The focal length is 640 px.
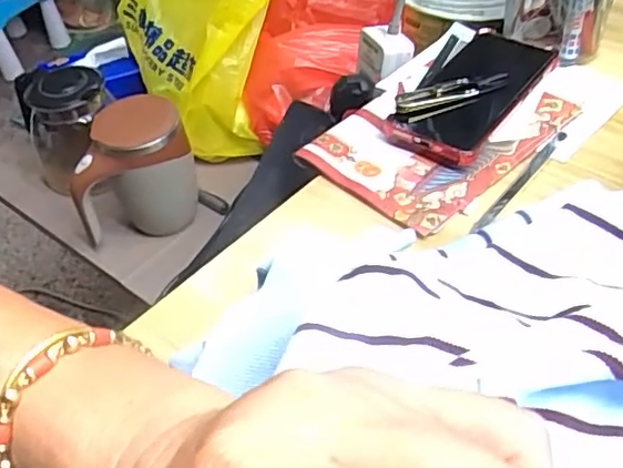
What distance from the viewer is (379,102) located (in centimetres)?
57.3

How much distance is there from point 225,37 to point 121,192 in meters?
0.206

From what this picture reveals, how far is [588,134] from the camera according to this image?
0.514 metres

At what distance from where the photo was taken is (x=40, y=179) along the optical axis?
0.782m

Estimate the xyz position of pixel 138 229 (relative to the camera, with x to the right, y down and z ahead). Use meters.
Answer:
(-0.192, -0.006, 0.712)

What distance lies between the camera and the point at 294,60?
0.731m

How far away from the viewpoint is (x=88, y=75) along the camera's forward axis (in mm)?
739

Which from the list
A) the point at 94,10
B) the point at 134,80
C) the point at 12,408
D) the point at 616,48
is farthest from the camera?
the point at 94,10

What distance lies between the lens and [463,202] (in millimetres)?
466

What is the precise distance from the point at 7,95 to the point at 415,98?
1.731 metres

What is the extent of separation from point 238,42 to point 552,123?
0.355 meters

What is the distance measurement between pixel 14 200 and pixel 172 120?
0.271 metres

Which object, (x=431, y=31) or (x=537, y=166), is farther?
(x=431, y=31)

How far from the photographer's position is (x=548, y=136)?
51.0 centimetres

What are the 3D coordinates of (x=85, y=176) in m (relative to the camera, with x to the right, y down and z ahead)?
(-0.227, -0.057, 0.646)

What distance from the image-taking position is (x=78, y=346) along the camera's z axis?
222 millimetres

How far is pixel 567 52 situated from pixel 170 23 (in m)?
0.464

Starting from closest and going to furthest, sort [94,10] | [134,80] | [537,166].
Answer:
1. [537,166]
2. [134,80]
3. [94,10]

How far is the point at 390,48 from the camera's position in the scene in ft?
2.052

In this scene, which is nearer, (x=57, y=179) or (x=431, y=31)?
(x=431, y=31)

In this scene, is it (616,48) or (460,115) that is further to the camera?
(616,48)

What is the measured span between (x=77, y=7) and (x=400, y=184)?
1.831 metres

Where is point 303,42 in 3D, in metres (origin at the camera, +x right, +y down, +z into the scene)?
(-0.010, -0.220, 0.740)
